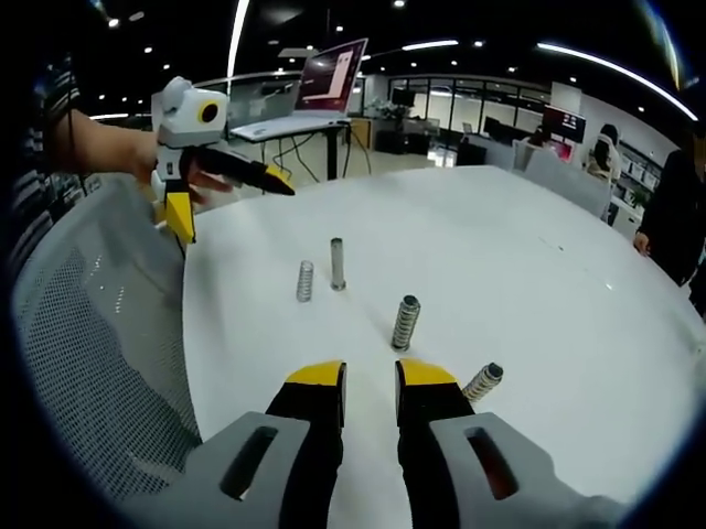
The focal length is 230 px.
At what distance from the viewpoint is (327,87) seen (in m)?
0.54

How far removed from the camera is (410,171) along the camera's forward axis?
67.1 centimetres

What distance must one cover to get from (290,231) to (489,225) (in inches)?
14.28

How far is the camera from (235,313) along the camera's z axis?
0.21 metres

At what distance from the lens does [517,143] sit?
1.72 metres

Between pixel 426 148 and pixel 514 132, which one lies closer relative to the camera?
pixel 514 132

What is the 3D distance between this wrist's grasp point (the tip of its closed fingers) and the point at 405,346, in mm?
72

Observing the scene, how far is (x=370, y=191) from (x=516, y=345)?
1.403 ft

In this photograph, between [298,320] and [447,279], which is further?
[447,279]

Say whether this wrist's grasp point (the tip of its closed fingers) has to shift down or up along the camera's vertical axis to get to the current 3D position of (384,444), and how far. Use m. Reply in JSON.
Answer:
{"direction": "down", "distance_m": 0.067}

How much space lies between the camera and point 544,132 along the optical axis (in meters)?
1.67

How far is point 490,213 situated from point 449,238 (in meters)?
0.19

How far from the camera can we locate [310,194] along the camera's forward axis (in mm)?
483

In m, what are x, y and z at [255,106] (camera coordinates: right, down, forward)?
(-2.465, -3.501, 4.061)

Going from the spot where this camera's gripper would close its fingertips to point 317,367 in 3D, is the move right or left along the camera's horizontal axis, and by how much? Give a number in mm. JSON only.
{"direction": "left", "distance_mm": 25}

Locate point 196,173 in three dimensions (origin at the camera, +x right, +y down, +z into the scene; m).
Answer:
(-0.209, -0.108, 0.224)

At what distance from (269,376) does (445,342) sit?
15.8 centimetres

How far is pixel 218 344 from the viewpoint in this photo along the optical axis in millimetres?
180

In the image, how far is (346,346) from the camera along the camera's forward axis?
0.19 meters

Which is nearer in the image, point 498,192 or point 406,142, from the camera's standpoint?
point 498,192

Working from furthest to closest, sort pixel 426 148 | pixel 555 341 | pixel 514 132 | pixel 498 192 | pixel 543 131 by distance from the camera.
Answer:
pixel 426 148, pixel 514 132, pixel 543 131, pixel 498 192, pixel 555 341

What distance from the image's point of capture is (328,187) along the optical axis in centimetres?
52.1

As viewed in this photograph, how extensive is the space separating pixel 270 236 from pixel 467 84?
621.7 cm

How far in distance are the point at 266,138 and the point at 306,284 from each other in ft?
1.21

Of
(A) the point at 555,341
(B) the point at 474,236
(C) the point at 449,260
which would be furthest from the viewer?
(B) the point at 474,236

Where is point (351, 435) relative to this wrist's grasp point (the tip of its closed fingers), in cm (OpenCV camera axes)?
(-1.3, 6.2, 0.4)

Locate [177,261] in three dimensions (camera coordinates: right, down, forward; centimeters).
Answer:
(-27.9, 0.3, 26.8)
